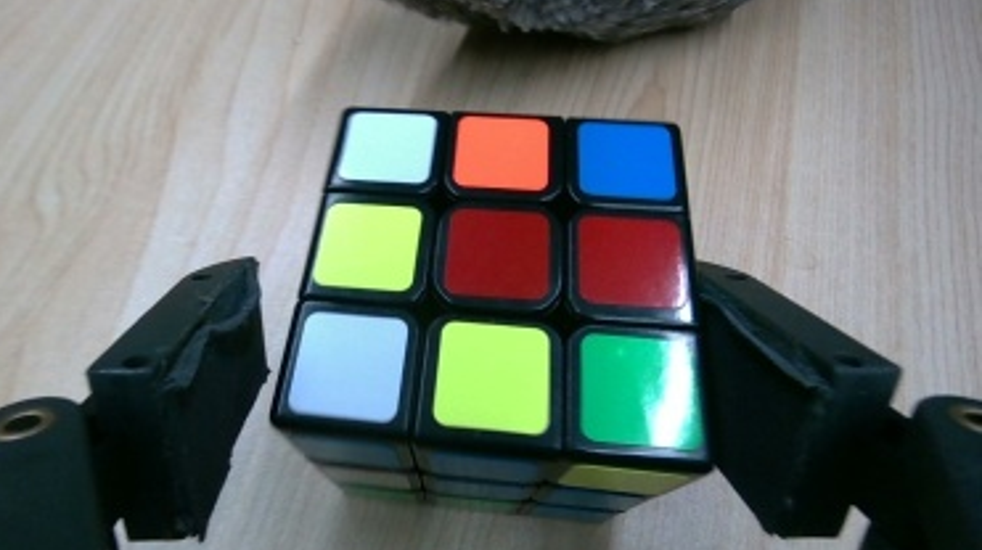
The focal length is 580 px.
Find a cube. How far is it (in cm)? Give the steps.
Position in the image: (496, 276)
Edge pixels: (298, 302), (697, 325)
Size in the image = √((697 - 298)² + (325 - 302)²) = 400 px
Physical size ≈ 5.4 cm
Distance from the camera = focal length · physical size / size in the image = 580 · 5.4 / 400 = 7.8 cm
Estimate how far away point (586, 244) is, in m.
0.082
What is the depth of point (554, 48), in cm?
18.0
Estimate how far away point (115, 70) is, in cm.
18.7
